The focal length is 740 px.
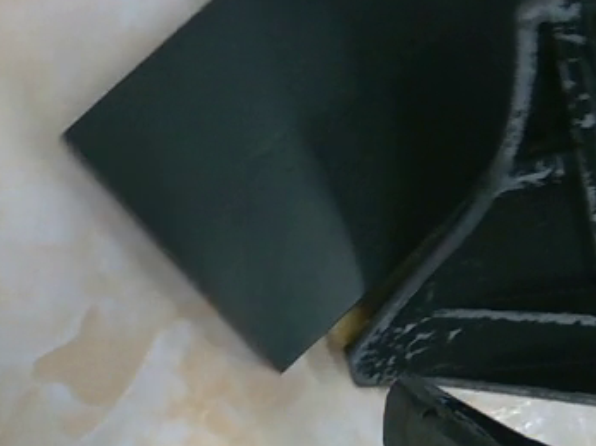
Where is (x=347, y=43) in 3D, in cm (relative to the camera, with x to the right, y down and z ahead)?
(1.4, -5.5, 24.1)

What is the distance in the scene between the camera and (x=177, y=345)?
0.245 meters

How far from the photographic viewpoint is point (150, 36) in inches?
10.01

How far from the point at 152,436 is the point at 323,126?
115 millimetres

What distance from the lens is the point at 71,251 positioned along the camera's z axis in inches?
9.46

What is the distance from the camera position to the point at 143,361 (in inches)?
9.50

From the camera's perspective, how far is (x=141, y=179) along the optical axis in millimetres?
225

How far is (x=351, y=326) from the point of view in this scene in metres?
0.254

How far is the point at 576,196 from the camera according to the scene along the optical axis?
0.607ft

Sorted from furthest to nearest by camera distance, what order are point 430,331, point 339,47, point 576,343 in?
1. point 339,47
2. point 430,331
3. point 576,343

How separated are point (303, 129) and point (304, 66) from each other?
0.064 ft

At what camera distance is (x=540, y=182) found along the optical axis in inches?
7.37

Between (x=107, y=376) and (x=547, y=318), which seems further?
(x=107, y=376)

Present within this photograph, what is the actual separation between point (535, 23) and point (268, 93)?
0.280 ft

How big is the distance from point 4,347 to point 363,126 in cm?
13.6

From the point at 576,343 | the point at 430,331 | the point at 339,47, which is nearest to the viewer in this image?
the point at 576,343

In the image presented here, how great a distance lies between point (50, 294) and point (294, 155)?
0.091m

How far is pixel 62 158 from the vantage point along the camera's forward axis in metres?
0.243

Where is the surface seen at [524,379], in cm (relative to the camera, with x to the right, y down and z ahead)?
(6.1, 4.3, 21.3)

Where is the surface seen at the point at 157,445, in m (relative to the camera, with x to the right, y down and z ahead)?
(-0.047, 0.074, 0.239)

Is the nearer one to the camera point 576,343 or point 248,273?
point 576,343

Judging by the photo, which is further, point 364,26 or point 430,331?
point 364,26

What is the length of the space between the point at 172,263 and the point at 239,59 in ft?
0.226
